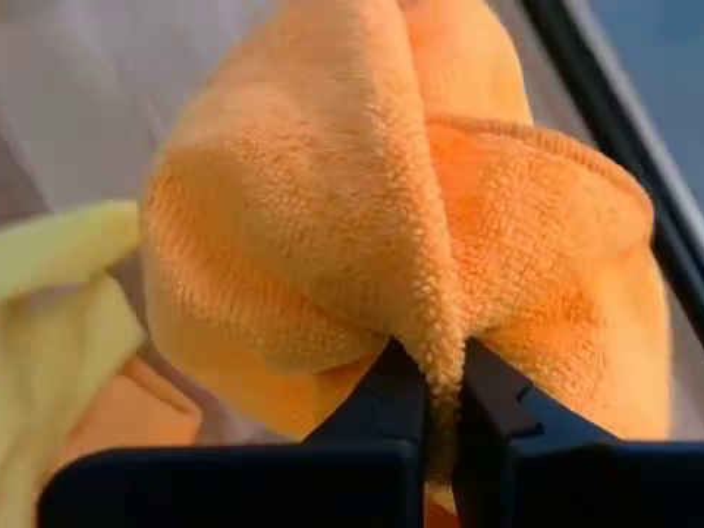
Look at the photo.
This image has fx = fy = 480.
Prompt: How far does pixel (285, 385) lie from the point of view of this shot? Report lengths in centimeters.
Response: 11 centimeters

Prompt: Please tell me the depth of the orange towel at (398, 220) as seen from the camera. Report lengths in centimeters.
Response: 9 centimeters

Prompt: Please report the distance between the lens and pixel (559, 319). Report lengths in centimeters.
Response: 10 centimeters

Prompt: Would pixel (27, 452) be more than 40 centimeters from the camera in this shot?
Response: no

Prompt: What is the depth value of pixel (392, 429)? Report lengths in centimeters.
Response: 6 centimeters

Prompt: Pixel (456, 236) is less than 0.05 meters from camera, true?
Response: no

